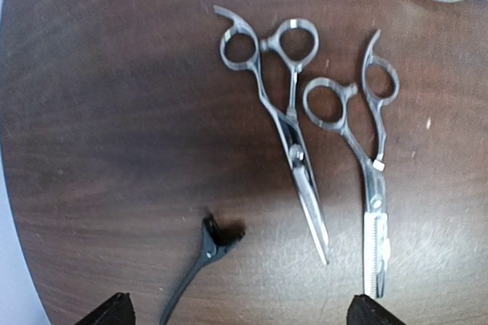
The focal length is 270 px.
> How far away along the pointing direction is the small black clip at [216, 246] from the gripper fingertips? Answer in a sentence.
The along-axis distance from the fingertips to the small black clip at [216, 246] works out to 64mm.
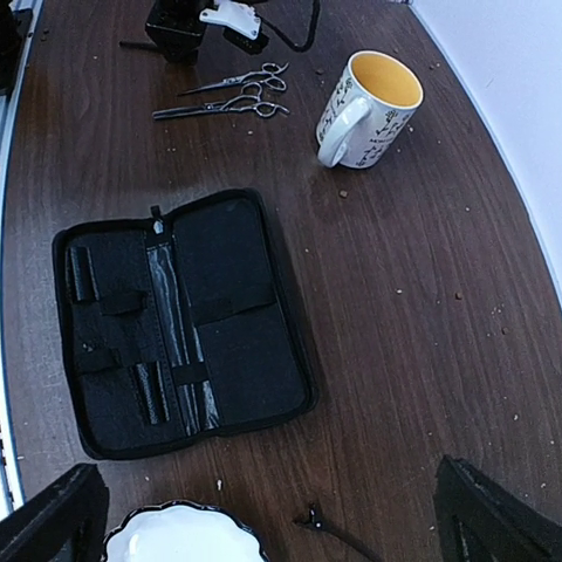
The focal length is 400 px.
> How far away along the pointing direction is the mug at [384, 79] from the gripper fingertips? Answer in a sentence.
The along-axis distance from the fingertips to the mug at [384, 79] works out to 401mm.
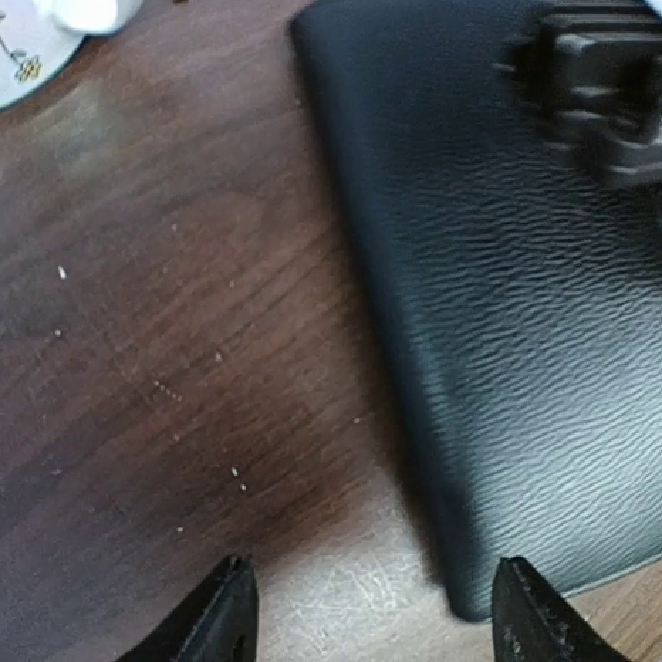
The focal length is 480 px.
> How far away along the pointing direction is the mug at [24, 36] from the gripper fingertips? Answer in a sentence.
The along-axis distance from the fingertips to the mug at [24, 36] works out to 88mm.
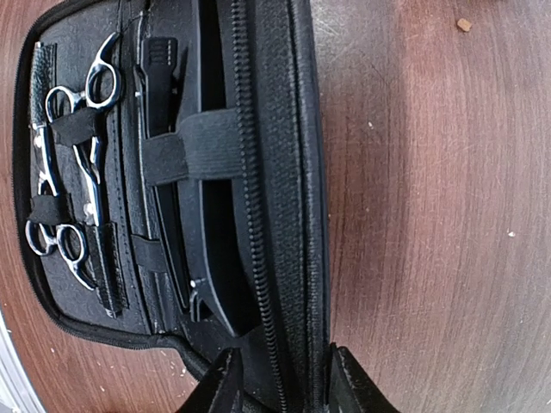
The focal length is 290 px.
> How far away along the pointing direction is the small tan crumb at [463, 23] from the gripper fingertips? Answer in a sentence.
The along-axis distance from the fingertips to the small tan crumb at [463, 23] works out to 92mm.
